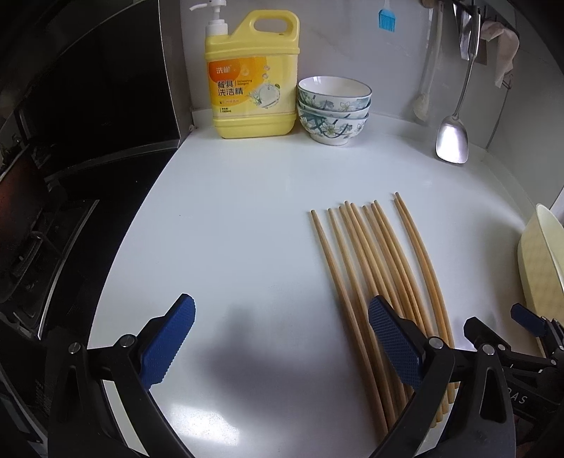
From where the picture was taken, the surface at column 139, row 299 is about 16 centimetres away.
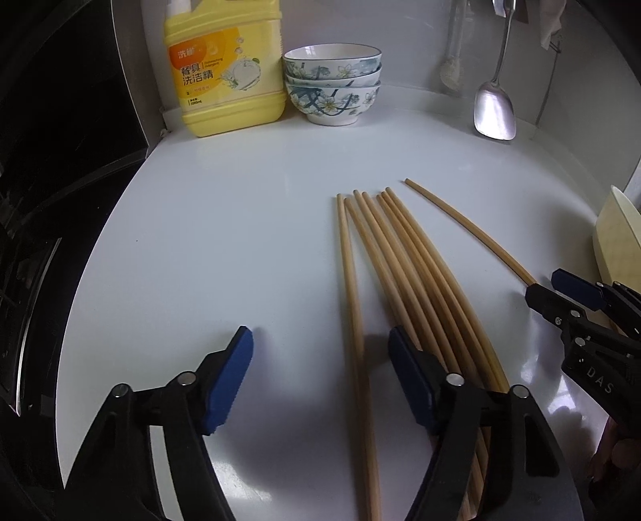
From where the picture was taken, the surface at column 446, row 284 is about 14 centimetres away.
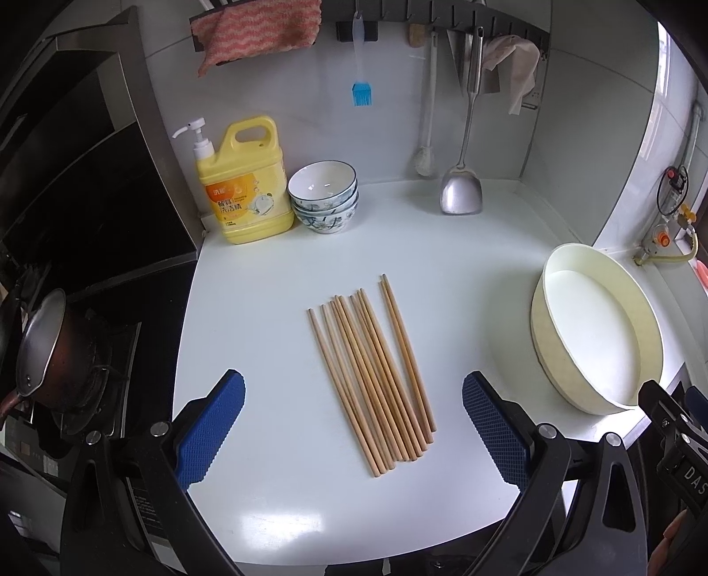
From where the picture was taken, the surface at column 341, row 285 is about 41 centimetres away.
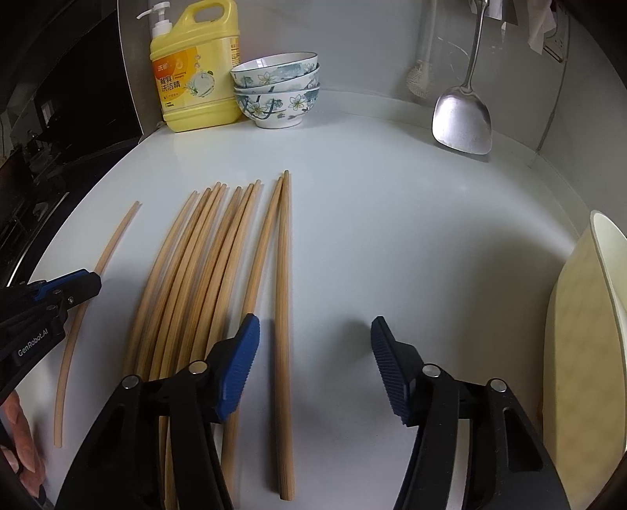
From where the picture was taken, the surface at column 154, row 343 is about 11 centimetres away.
